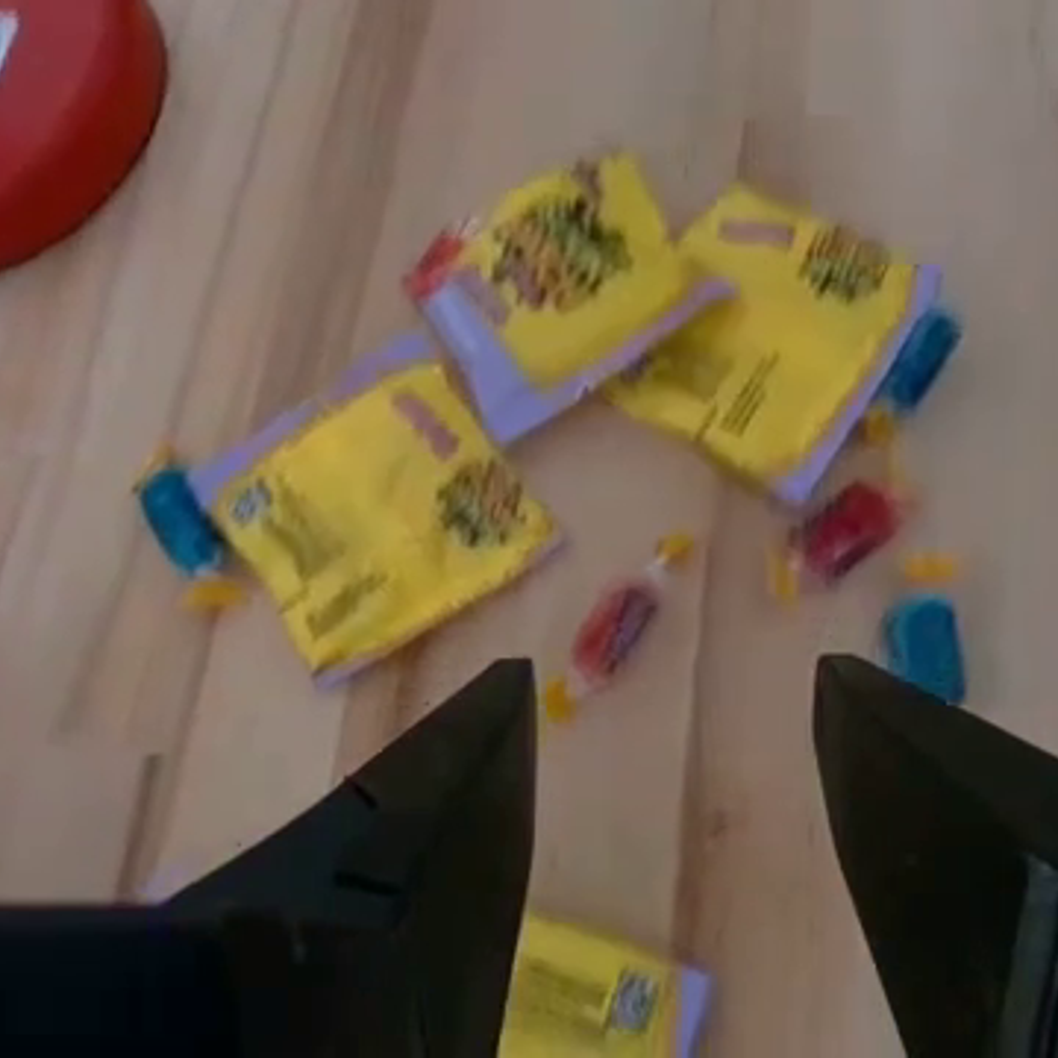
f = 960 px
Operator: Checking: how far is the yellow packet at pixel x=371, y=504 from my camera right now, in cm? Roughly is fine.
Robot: 26
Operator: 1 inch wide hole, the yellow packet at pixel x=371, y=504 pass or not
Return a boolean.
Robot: false
